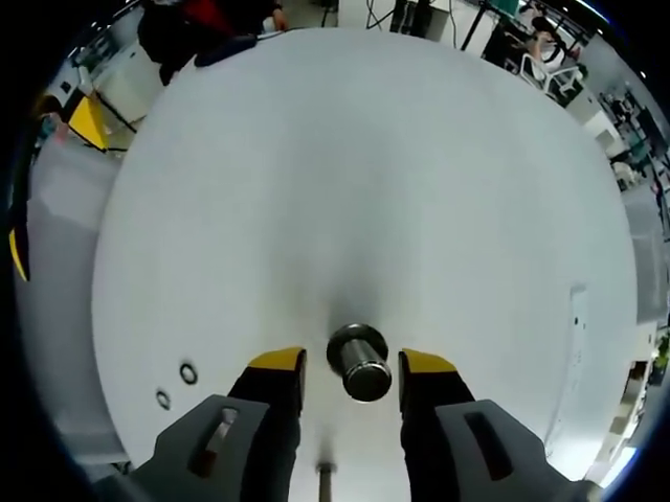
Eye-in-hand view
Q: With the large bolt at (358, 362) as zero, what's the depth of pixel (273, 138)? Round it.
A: about 4 in
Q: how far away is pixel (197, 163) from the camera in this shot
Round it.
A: about 6 in
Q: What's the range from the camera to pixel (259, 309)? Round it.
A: about 6 in
